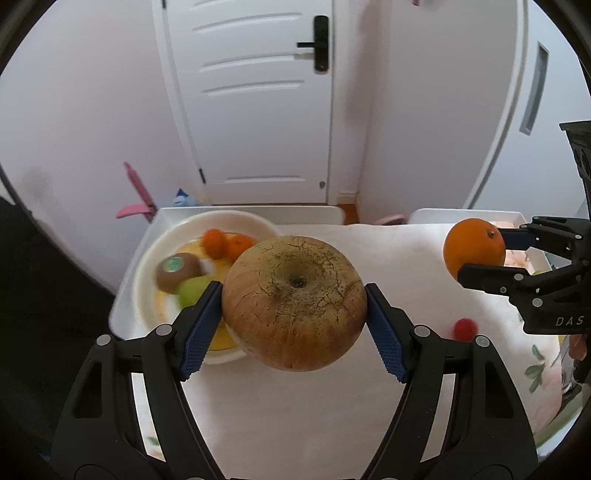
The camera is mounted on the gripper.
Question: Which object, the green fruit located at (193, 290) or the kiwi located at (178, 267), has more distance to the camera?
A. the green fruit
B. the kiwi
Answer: B. the kiwi

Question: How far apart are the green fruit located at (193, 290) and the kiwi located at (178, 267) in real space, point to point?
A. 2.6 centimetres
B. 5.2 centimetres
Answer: B. 5.2 centimetres

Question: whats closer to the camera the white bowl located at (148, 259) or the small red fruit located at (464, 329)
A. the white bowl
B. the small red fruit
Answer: B. the small red fruit

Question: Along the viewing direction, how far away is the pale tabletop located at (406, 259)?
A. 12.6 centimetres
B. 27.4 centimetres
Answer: B. 27.4 centimetres

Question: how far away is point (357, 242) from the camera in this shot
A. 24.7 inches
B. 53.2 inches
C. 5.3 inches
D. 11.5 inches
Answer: D. 11.5 inches

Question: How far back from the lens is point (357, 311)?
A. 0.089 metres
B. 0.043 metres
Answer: A. 0.089 metres

